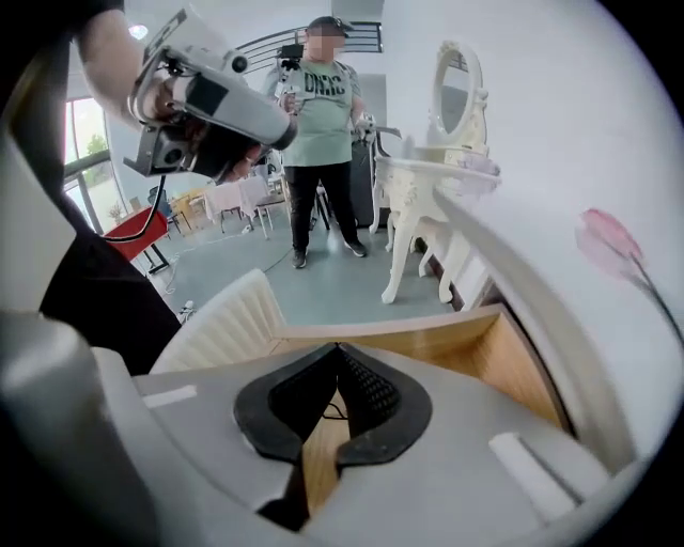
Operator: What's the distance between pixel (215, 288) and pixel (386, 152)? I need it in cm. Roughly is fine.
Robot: about 204 cm
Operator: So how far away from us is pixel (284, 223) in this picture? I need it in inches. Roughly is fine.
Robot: about 82 in
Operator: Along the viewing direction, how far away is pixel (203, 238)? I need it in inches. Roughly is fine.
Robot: about 82 in
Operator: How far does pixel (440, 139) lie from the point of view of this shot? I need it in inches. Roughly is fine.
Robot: about 32 in
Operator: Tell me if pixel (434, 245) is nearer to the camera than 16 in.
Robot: no
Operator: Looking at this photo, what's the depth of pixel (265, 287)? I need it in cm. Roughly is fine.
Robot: about 13 cm
